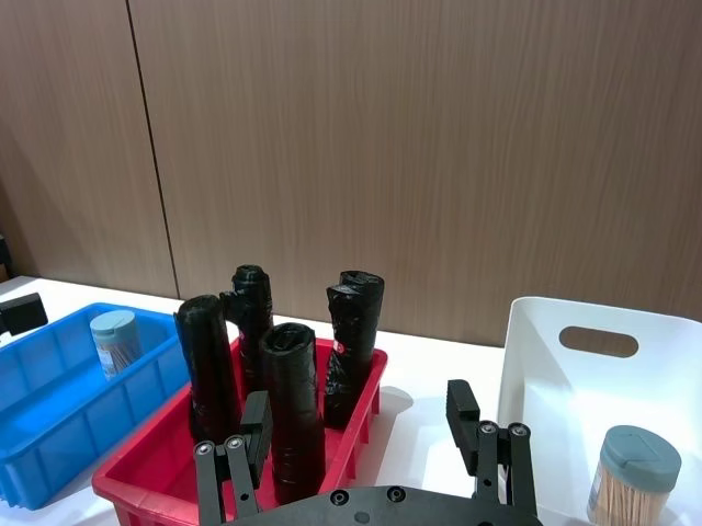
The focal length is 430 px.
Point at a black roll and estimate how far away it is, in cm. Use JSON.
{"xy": [215, 411], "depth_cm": 39.5}
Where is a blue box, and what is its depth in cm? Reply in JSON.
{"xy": [49, 435], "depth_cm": 36.8}
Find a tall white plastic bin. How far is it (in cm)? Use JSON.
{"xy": [568, 393], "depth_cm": 50.5}
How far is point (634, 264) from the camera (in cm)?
52.0
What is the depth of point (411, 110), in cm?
53.8
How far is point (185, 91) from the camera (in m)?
0.626
